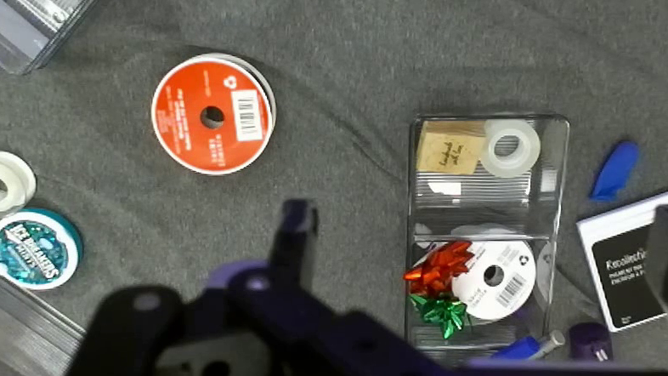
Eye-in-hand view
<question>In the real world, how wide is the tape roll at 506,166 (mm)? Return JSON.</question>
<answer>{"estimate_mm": 52}</answer>
